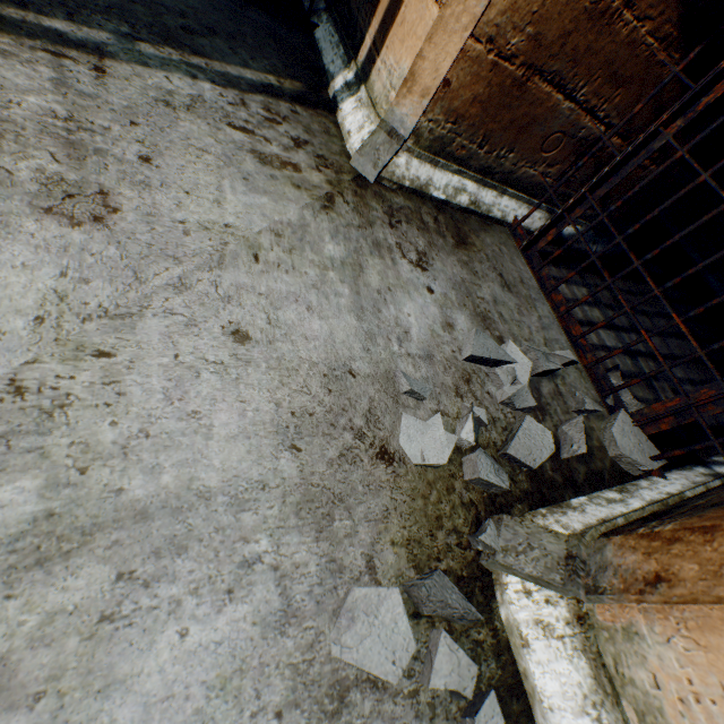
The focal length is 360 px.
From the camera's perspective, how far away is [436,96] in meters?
1.54

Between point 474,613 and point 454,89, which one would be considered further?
point 454,89

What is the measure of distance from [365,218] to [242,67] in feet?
3.09

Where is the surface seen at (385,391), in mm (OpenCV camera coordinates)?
(72, 93, 1119)

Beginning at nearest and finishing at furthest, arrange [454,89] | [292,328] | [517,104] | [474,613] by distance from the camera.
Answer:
[474,613] → [292,328] → [454,89] → [517,104]

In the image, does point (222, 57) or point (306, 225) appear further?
point (222, 57)

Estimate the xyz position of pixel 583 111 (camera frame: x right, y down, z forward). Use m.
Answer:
(1.07, -1.21, 1.75)

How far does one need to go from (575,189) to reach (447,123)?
106 centimetres

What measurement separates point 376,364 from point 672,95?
2.08 m

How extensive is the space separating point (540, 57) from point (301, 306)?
4.78 feet

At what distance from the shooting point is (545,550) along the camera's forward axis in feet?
3.09

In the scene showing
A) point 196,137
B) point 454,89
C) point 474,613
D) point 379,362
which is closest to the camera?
point 474,613

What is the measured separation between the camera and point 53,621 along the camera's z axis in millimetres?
568

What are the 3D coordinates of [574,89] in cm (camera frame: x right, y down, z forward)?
(96, -123, 164)

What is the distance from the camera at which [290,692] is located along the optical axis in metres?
0.66

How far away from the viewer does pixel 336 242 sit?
1.36 m

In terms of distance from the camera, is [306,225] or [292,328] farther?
[306,225]

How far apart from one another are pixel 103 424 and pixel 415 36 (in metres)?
1.80

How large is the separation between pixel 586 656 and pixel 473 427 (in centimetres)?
59

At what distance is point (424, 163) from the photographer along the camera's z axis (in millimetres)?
1775

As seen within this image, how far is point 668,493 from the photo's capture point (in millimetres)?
1366

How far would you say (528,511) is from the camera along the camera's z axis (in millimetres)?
1111

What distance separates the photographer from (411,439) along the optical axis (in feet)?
3.40
